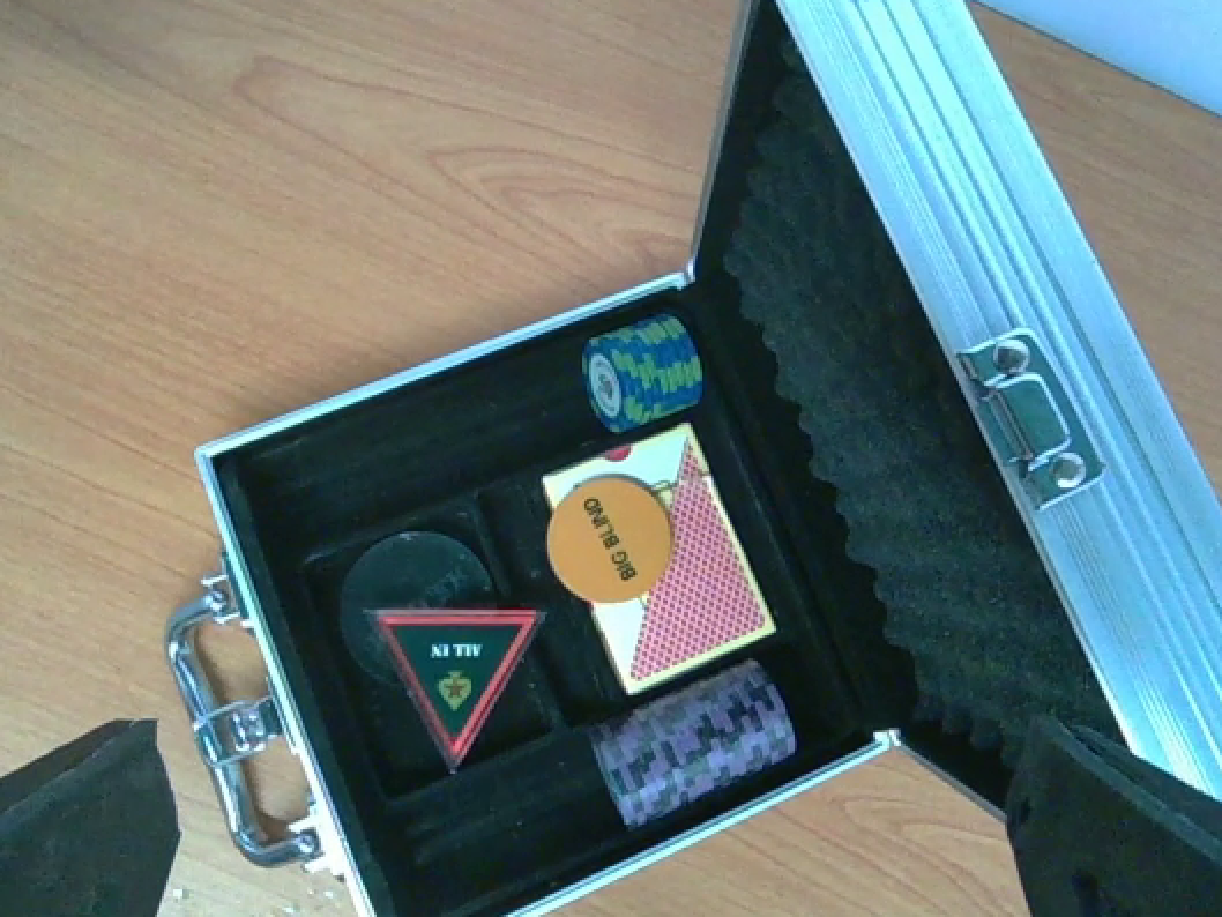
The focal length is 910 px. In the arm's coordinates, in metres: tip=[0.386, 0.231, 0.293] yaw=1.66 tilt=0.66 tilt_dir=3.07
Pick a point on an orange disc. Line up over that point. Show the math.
Orange disc: at (611, 541)
Going straight down, the gripper lands at: (512, 670)
Error right in the picture ≈ 0.037 m
Error up in the picture ≈ 0.050 m
Picture right, in the arm's axes = (cos(yaw), sin(yaw)) = (cos(1.66), sin(1.66)) = (-0.089, 0.996)
Picture up, in the arm's axes = (-sin(yaw), cos(yaw)) = (-0.996, -0.089)
Move = error right · picture right + error up · picture up = 0.037 · (-0.089, 0.996) + 0.050 · (-0.996, -0.089) = (-0.053, 0.032) m
Target = tip + move = (0.386, 0.231) + (-0.053, 0.032) = (0.333, 0.263) m
Length of the move = √((-0.053)² + 0.032²) = 0.062 m
Lined up already (within 0.02 m)? 0.062 ≥ 0.02, so no
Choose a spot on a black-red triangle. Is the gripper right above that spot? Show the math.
Black-red triangle: at (456, 657)
Going straight down, the gripper lands at: (512, 670)
Error right in the picture ≈ -0.022 m
Error up in the picture ≈ 0.005 m
Picture right, in the arm's axes = (cos(yaw), sin(yaw)) = (cos(1.66), sin(1.66)) = (-0.089, 0.996)
Picture up, in the arm's axes = (-sin(yaw), cos(yaw)) = (-0.996, -0.089)
Move = error right · picture right + error up · picture up = -0.022 · (-0.089, 0.996) + 0.005 · (-0.996, -0.089) = (-0.003, -0.022) m
Target = tip + move = (0.386, 0.231) + (-0.003, -0.022) = (0.383, 0.209) m
Length of the move = √((-0.003)² + (-0.022)²) = 0.022 m
Lined up (within 0.02 m)? 0.022 ≥ 0.02, so no
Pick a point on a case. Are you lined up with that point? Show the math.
Case: at (985, 532)
Going straight down, the gripper lands at: (512, 670)
Error right in the picture ≈ 0.108 m
Error up in the picture ≈ 0.039 m
Picture right, in the arm's axes = (cos(yaw), sin(yaw)) = (cos(1.66), sin(1.66)) = (-0.089, 0.996)
Picture up, in the arm's axes = (-sin(yaw), cos(yaw)) = (-0.996, -0.089)
Move = error right · picture right + error up · picture up = 0.108 · (-0.089, 0.996) + 0.039 · (-0.996, -0.089) = (-0.048, 0.104) m
Target = tip + move = (0.386, 0.231) + (-0.048, 0.104) = (0.338, 0.335) m
Length of the move = √((-0.048)² + 0.104²) = 0.115 m
Lined up (within 0.02 m)? 0.115 ≥ 0.02, so no
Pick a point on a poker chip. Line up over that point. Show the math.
Poker chip: at (641, 368)
Going straight down, the gripper lands at: (512, 670)
Error right in the picture ≈ 0.046 m
Error up in the picture ≈ 0.115 m
Picture right, in the arm's axes = (cos(yaw), sin(yaw)) = (cos(1.66), sin(1.66)) = (-0.089, 0.996)
Picture up, in the arm's axes = (-sin(yaw), cos(yaw)) = (-0.996, -0.089)
Move = error right · picture right + error up · picture up = 0.046 · (-0.089, 0.996) + 0.115 · (-0.996, -0.089) = (-0.119, 0.036) m
Target = tip + move = (0.386, 0.231) + (-0.119, 0.036) = (0.267, 0.267) m
Length of the move = √((-0.119)² + 0.036²) = 0.124 m
Lined up already (within 0.02 m)? 0.124 ≥ 0.02, so no
